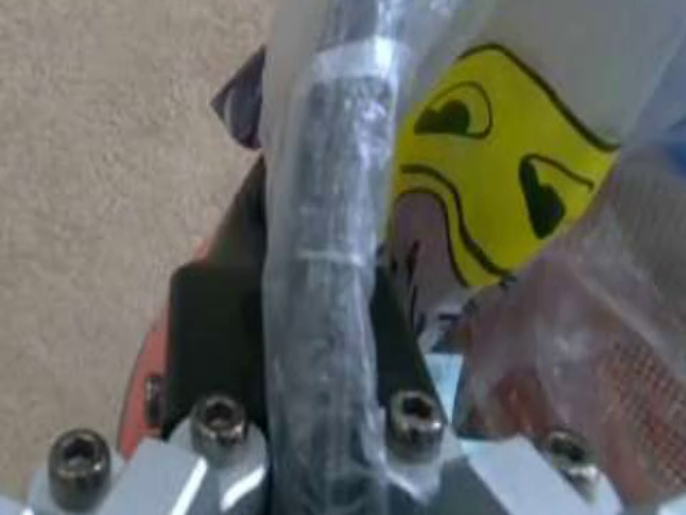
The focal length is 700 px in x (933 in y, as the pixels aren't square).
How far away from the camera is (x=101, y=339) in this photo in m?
0.42

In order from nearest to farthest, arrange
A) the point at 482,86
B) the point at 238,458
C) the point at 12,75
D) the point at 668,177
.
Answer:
the point at 238,458, the point at 482,86, the point at 668,177, the point at 12,75

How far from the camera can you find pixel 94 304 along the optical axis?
427mm

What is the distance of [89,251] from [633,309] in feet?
1.05

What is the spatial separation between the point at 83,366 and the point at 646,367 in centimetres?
30.5

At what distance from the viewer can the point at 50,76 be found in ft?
1.51

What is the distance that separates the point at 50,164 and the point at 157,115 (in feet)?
0.27

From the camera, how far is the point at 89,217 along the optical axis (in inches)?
17.42

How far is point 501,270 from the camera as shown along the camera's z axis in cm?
20.5

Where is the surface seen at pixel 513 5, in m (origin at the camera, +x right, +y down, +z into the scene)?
(0.037, -0.043, 0.167)

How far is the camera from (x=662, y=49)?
0.547 ft

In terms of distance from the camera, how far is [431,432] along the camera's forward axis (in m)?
0.10

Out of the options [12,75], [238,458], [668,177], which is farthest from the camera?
[12,75]

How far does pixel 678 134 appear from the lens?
0.20m

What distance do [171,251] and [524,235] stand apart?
310 mm

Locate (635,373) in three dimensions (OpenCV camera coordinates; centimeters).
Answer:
(9.1, 2.8, 24.7)

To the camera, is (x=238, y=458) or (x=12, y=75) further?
(x=12, y=75)

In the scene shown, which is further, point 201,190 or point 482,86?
point 201,190

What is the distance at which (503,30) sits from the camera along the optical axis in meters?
0.17

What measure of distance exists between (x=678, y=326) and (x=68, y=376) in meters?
0.32

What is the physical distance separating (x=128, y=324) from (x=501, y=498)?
0.38 metres

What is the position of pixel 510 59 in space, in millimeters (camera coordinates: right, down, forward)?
(38, -35, 174)

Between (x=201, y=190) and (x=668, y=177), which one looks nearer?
(x=668, y=177)
